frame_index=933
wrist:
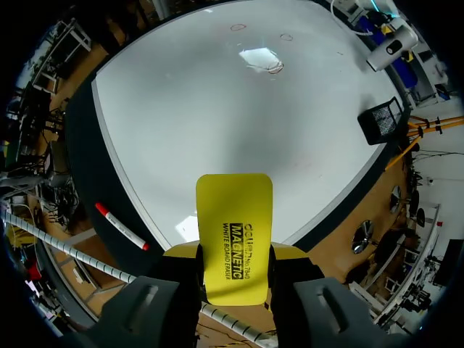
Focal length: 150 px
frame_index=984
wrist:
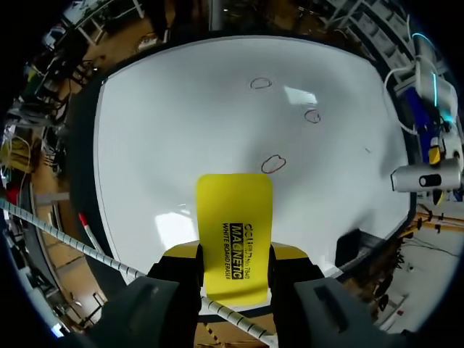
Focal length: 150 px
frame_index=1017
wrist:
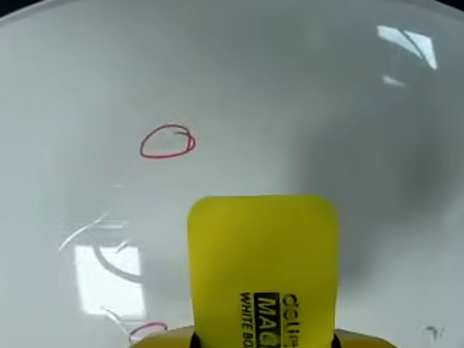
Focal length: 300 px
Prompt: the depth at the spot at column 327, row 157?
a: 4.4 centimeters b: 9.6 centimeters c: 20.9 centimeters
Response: c

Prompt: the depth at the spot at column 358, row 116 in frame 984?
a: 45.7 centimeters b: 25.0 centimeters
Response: b

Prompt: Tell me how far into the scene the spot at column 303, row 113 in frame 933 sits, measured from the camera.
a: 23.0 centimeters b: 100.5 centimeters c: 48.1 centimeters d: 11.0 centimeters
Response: a

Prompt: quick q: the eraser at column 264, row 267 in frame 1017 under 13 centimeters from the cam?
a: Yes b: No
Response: a

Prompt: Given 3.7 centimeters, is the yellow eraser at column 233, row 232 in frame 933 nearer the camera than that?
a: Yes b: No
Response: b

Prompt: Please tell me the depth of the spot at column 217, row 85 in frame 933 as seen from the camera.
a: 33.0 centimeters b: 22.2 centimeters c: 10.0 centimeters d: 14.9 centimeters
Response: b

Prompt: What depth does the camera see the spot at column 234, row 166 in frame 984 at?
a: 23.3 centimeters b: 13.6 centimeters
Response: a

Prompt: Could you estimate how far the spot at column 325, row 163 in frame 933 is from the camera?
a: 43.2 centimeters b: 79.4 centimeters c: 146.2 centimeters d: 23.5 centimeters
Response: d

